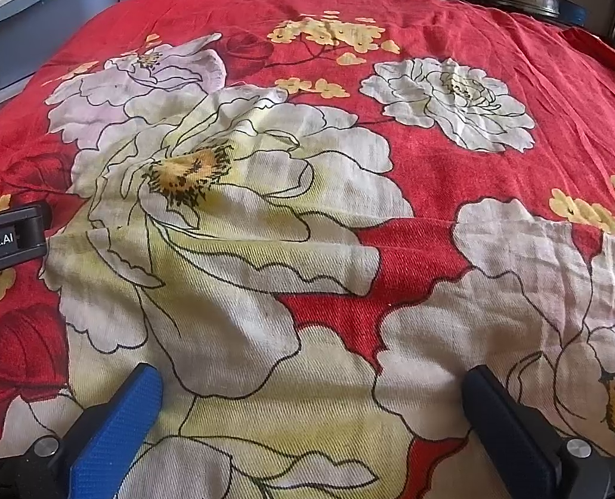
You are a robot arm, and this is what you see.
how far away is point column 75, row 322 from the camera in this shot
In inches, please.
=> 4.2
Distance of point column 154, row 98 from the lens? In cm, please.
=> 18.5
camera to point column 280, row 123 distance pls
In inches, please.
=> 6.5
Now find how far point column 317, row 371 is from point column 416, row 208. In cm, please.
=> 7.1
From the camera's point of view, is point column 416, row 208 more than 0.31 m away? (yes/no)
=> No.
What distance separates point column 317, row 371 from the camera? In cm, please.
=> 10.0
